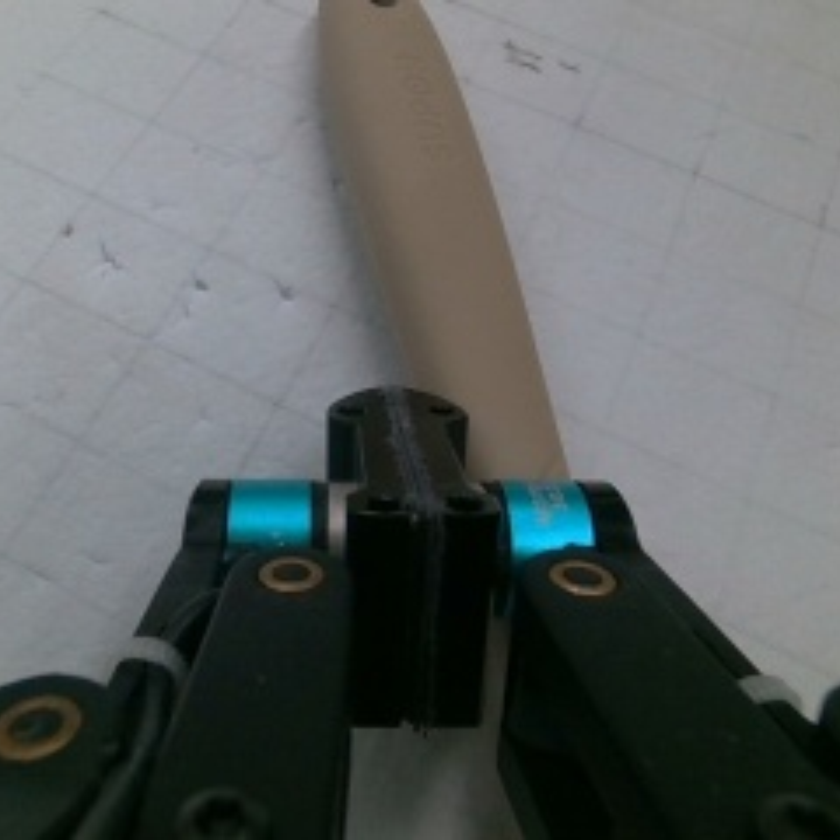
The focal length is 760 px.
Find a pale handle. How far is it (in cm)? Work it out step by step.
Position in the image: (404, 141)
Edges: (375, 261), (498, 221)
Size in pixels = sqrt((498 - 375)**2 + (261 - 221)**2) = 129 px
Physical size ~ 1.8 cm
Distance from the camera = focal length * physical size / size in pixels = 760 * 1.8 / 129 = 10.6 cm
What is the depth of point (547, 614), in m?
0.07
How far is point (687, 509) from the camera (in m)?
0.12
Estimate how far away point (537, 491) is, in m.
0.08
